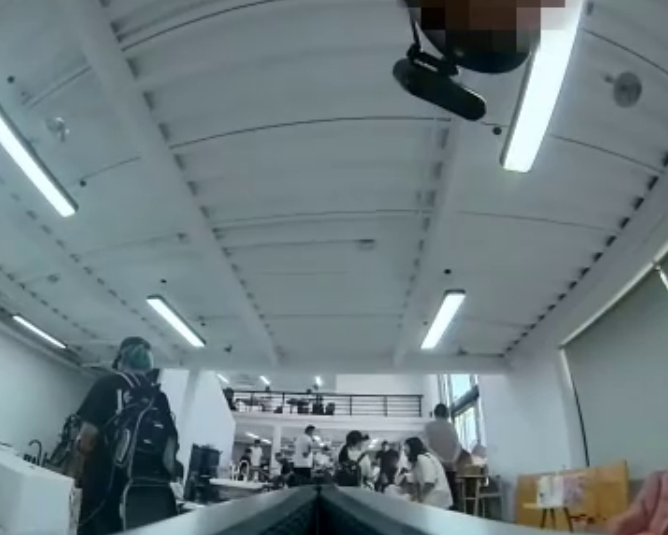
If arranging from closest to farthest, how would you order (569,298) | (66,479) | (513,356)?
(66,479) → (569,298) → (513,356)

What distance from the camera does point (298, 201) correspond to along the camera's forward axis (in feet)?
7.36

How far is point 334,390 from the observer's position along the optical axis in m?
4.60

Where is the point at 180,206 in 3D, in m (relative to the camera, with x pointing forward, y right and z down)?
(2.049, -1.145, -0.511)

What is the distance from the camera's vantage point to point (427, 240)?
2.44m

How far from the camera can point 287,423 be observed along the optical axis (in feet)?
13.52

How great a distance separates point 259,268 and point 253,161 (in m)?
1.16

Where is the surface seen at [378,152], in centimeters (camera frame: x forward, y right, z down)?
(193.3, 29.9, -77.7)

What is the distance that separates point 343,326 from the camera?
369.3 centimetres

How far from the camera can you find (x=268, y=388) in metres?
4.29

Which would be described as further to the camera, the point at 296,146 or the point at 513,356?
the point at 513,356

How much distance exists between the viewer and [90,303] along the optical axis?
324.1 cm

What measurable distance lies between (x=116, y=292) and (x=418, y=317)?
385.9cm

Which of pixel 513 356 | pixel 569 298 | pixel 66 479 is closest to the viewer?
pixel 66 479

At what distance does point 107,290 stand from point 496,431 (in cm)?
630.1

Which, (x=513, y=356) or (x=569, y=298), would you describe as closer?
(x=569, y=298)

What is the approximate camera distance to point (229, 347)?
3.99 meters

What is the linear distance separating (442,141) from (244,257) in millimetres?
1942

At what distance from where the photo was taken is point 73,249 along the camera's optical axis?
2524 mm

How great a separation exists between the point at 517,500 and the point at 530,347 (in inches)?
89.25

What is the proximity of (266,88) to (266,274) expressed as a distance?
1740 mm

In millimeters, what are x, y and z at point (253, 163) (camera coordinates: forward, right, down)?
(2001, -551, -751)

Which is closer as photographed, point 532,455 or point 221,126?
point 221,126
